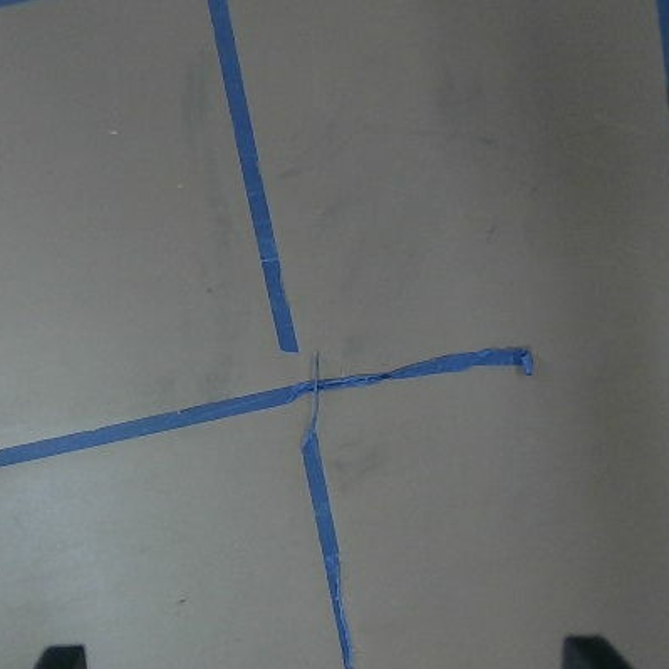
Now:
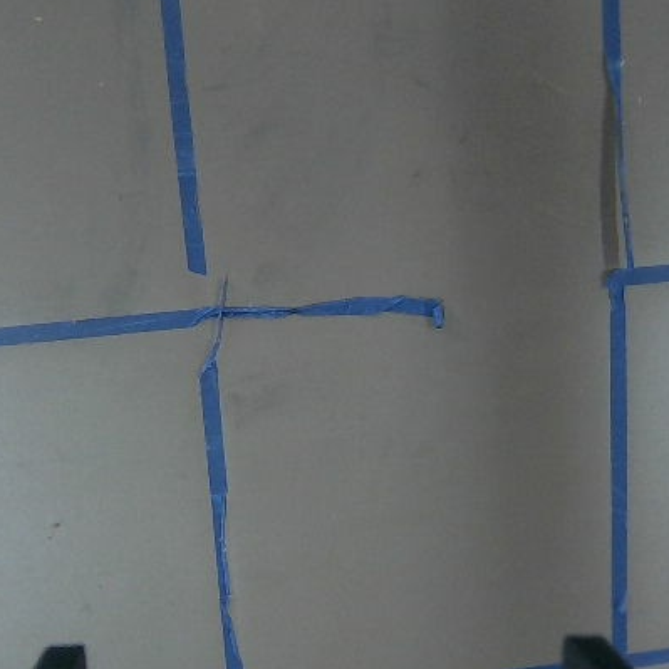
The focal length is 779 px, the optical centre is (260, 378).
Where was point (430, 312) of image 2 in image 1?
[518, 361]
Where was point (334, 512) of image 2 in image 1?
[444, 560]
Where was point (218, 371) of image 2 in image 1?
[319, 442]
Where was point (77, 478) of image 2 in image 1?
[197, 556]
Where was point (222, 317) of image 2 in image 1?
[317, 390]
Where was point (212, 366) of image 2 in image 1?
[312, 438]
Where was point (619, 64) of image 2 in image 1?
out of view
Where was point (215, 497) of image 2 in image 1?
[328, 559]
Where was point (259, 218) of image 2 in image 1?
[343, 293]
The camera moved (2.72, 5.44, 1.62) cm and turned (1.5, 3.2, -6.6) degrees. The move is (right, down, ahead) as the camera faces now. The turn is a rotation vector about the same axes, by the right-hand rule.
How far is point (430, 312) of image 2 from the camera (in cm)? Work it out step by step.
Same point in image 1: (518, 361)
Lens distortion: small
Corrected for the turn = (518, 361) rotated by (-1.5, -3.2, 6.6) degrees = (470, 408)
Disparity in y = 408 − 312 = 96 px
Pixels from centre = 408 − 378 = 30 px
Depth = (focal length × move down − pixels from centre × move ahead) ÷ disparity = (779 × 5.44 − 30 × 1.62) ÷ 96 = (4237.76 − 48.6) ÷ 96 = 4189.16 ÷ 96 = 43.6 cm
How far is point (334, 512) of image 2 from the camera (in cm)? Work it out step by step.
Same point in image 1: (444, 560)
Lens distortion: small
Corrected for the turn = (444, 560) rotated by (-1.5, -3.2, 6.6) degrees = (377, 597)
Disparity in y = 597 − 512 = 85 px
Pixels from centre = 597 − 378 = 219 px
Depth = (focal length × move down − pixels from centre × move ahead) ÷ disparity = (779 × 5.44 − 219 × 1.62) ÷ 85 = (4237.76 − 354.78) ÷ 85 = 3882.98 ÷ 85 = 45.7 cm
